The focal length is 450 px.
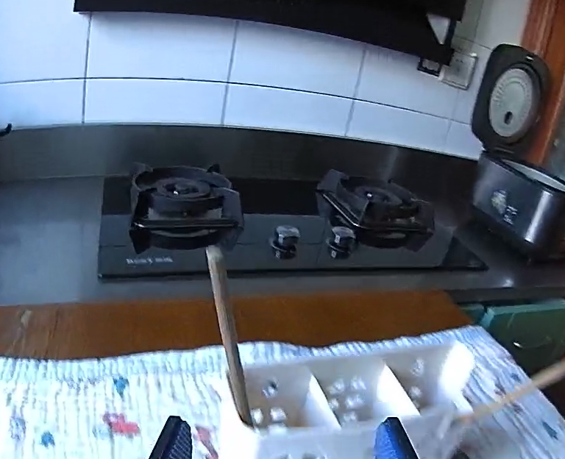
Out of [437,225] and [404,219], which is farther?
[437,225]

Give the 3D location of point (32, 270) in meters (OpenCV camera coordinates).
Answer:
(-0.374, 0.047, 0.608)

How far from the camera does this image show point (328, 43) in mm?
1046

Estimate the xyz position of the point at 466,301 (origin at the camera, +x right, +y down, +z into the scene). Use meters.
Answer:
(0.347, 0.127, 0.802)

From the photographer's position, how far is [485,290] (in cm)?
80.9

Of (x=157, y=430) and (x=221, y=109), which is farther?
(x=221, y=109)

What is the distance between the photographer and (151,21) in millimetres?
903

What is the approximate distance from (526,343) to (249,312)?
68.4 centimetres

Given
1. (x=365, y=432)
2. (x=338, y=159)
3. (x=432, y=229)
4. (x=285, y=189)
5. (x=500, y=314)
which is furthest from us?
(x=338, y=159)

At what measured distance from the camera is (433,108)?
1.216m

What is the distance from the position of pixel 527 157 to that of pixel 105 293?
1.192m

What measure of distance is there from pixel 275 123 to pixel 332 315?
0.634 m

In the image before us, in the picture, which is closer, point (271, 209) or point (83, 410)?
point (83, 410)

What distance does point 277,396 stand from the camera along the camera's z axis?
29.6 cm

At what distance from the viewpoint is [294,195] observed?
104.1cm

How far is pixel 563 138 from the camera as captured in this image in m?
1.141

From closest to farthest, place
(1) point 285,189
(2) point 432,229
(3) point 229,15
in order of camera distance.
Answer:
(3) point 229,15 → (2) point 432,229 → (1) point 285,189

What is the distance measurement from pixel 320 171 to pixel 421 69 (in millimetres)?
404

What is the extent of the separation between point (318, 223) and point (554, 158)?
81.4 centimetres

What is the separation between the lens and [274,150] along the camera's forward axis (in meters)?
1.106

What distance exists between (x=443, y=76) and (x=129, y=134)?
2.759ft

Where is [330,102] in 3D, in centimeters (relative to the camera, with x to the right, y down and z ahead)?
(12.0, -32.6, 112.4)

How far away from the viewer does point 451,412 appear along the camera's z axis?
0.272 metres
